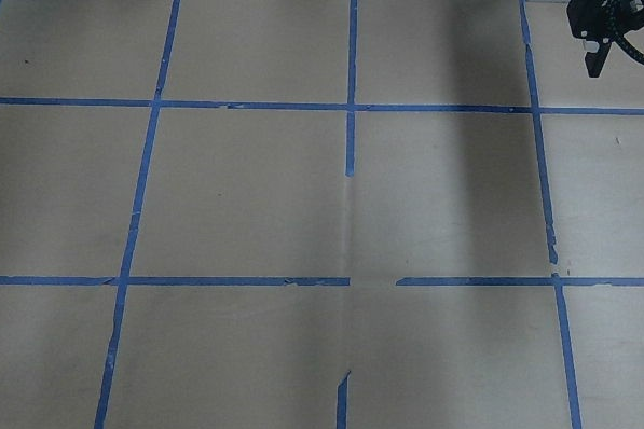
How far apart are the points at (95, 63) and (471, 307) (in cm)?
58.3
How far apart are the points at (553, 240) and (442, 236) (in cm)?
13.2
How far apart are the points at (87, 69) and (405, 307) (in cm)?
52.2
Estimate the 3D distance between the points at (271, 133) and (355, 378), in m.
0.327
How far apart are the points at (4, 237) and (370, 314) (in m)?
0.429
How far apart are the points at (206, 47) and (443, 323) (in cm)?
48.5
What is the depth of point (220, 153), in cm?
92.7
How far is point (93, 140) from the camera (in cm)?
92.9
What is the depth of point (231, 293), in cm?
83.7
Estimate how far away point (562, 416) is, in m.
0.790
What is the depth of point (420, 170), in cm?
92.7
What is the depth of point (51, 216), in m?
0.871
